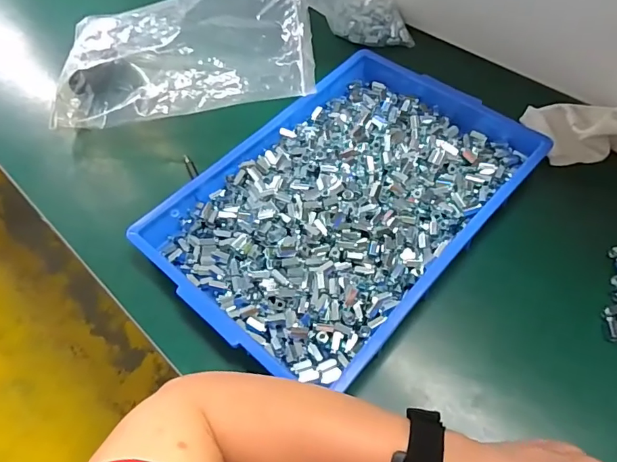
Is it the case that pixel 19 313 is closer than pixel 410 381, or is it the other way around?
pixel 410 381

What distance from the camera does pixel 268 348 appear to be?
18.15 inches

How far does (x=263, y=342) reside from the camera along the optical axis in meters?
0.469

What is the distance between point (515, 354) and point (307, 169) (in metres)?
0.299

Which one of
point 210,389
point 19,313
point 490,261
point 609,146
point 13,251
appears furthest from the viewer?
point 13,251

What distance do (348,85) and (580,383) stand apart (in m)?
0.461

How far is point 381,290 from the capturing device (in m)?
0.482

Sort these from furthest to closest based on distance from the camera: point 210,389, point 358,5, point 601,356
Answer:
1. point 358,5
2. point 601,356
3. point 210,389

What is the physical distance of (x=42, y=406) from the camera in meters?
1.303

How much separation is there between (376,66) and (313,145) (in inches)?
6.90

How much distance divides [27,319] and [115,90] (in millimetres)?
990

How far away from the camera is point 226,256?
0.517 meters

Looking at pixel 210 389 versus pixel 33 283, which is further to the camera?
pixel 33 283

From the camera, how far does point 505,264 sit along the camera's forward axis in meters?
0.523

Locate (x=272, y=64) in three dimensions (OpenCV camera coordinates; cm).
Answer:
(-4.8, -22.2, 61.8)

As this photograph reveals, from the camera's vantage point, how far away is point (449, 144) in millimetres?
575

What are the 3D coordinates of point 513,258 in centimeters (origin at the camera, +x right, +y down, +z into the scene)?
(22.9, 3.1, 52.7)

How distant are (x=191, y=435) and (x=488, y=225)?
16.69 inches

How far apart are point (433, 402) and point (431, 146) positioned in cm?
30.1

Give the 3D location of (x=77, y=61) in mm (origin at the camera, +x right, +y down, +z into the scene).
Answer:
(-347, -255, 691)

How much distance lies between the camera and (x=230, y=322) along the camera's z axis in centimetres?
46.8

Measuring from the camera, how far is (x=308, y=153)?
57.5 centimetres

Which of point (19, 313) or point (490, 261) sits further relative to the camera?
point (19, 313)
